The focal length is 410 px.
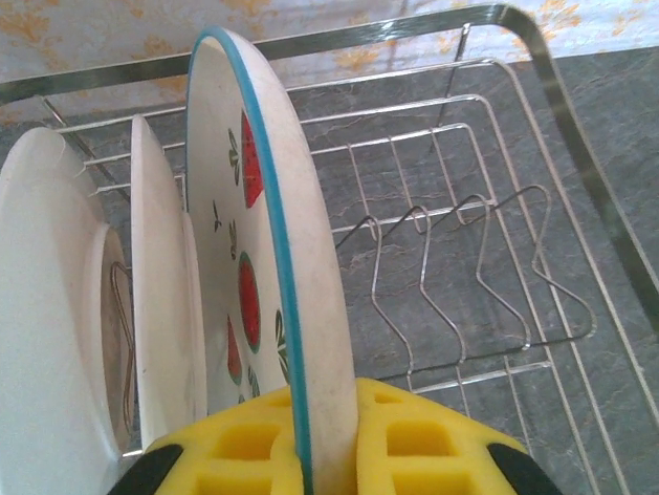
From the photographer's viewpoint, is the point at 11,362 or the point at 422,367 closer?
the point at 11,362

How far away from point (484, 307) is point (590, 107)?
0.635ft

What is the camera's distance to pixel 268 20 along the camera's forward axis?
0.276 meters

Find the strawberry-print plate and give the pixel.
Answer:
[244,258]

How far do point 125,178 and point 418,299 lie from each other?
0.236 metres

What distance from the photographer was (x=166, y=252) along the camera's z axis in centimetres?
12.6

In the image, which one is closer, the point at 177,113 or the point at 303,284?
the point at 303,284

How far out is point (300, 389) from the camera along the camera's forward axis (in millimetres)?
64

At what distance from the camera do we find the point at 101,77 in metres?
0.213

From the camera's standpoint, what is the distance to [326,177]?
12.28 inches

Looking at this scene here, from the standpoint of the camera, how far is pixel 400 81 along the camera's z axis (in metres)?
0.337

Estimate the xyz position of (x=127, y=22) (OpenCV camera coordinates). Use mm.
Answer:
(-131, -146, 263)

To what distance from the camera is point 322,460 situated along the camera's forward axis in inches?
2.54

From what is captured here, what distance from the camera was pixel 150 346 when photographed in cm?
10.9

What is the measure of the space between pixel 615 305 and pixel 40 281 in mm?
327

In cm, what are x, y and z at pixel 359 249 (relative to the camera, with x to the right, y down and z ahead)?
(2.2, 0.1, 29.4)

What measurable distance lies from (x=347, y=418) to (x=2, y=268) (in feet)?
0.338

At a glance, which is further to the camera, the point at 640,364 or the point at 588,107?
the point at 588,107
